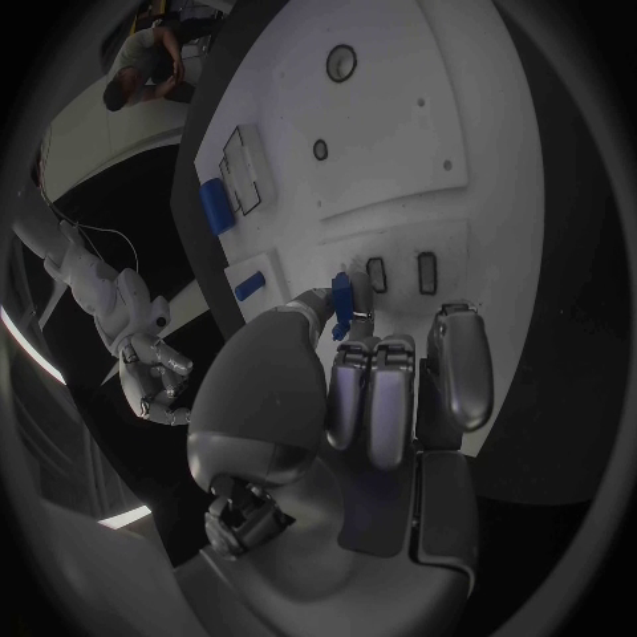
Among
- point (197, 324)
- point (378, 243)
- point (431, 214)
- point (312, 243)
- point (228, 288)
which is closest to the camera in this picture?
point (431, 214)

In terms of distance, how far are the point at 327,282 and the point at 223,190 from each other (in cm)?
17.9

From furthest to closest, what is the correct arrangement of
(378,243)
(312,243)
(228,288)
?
(228,288), (312,243), (378,243)

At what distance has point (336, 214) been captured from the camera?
0.415 feet

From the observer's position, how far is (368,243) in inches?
4.84

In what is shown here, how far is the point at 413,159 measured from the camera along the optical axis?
0.079m

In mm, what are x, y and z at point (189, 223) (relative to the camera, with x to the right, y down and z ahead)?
(-351, -205, 380)

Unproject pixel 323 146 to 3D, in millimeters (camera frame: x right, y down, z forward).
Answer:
(1, -98, 105)

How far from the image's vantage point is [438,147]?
0.221 feet

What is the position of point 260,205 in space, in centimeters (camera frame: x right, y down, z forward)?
(-5.9, -8.9, 15.7)

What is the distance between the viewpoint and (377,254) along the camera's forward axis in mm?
122

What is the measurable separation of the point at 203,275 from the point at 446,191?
578mm

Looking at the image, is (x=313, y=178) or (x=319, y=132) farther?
(x=313, y=178)

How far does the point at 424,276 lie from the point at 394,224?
35 mm

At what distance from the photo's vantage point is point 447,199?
0.083m

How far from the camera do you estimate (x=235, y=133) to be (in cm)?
12.6

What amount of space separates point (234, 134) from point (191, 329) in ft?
4.693

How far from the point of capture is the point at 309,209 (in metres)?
0.139

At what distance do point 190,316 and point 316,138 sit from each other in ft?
5.014

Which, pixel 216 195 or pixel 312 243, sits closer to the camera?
pixel 312 243

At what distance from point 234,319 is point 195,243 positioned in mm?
201

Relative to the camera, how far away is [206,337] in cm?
128.3

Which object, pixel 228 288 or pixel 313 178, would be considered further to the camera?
pixel 228 288
